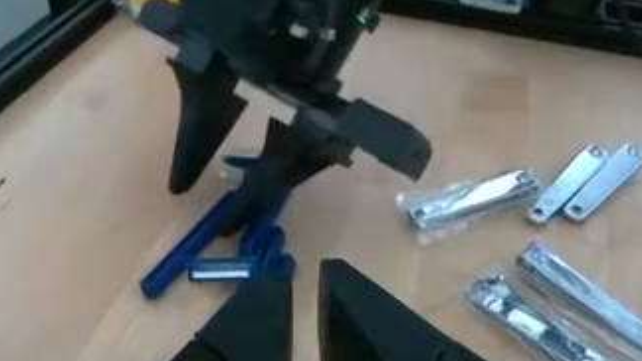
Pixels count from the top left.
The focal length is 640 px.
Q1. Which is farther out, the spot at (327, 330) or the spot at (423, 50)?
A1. the spot at (423, 50)

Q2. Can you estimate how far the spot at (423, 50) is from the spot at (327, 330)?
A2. 456 millimeters

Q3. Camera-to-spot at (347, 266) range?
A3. 106 millimeters

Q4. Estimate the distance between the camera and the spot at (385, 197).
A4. 390 millimeters

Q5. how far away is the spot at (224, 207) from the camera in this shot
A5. 350 millimeters

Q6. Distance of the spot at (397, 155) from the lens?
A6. 285 millimeters

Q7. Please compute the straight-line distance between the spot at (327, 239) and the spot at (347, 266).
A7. 255 millimeters

